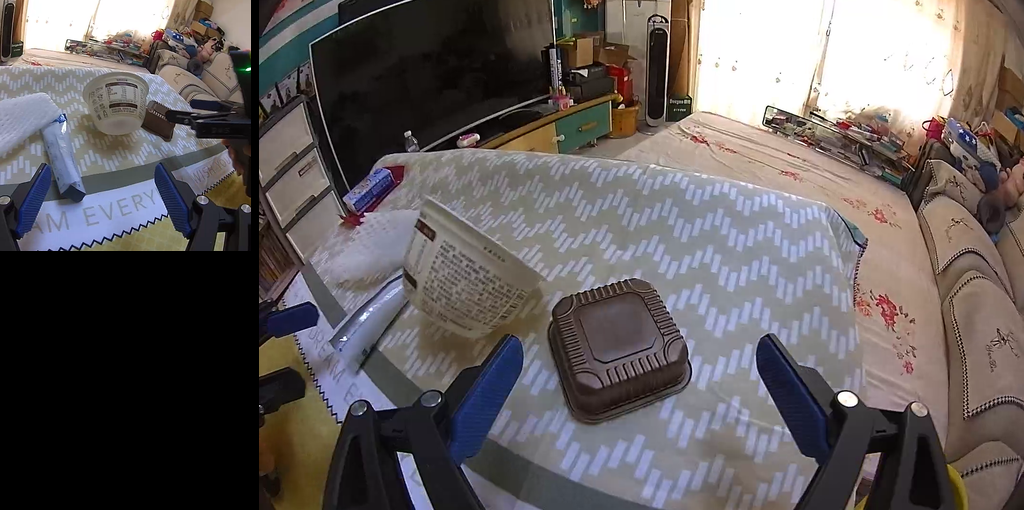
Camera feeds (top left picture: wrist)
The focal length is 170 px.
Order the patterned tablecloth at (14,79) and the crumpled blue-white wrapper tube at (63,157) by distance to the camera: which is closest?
crumpled blue-white wrapper tube
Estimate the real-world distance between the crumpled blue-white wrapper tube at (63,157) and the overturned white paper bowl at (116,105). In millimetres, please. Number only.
83
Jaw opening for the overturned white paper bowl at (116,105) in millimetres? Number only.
82
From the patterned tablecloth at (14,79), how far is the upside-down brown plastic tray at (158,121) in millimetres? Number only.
251
